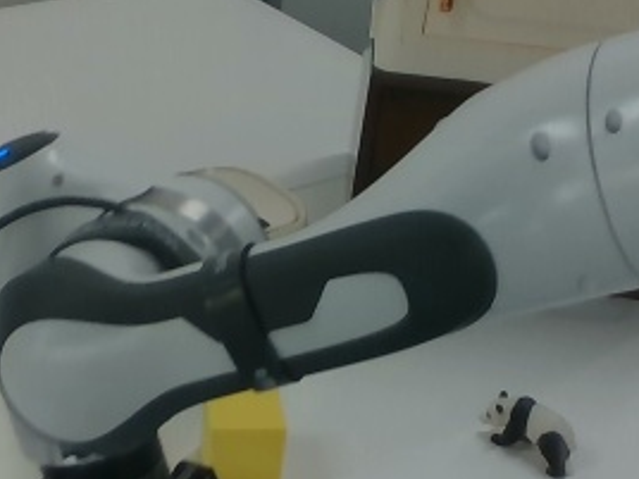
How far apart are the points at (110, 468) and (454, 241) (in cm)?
31.0
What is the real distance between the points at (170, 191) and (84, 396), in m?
0.14
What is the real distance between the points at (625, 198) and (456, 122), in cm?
8.7
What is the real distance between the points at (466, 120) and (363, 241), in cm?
7.4
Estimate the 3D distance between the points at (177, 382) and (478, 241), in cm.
15.4
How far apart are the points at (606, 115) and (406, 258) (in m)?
0.10
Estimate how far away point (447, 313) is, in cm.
62.0
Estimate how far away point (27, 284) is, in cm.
68.7
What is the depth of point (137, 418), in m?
0.69
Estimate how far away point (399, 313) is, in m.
0.62
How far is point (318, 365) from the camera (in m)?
0.65
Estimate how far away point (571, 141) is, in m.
0.60
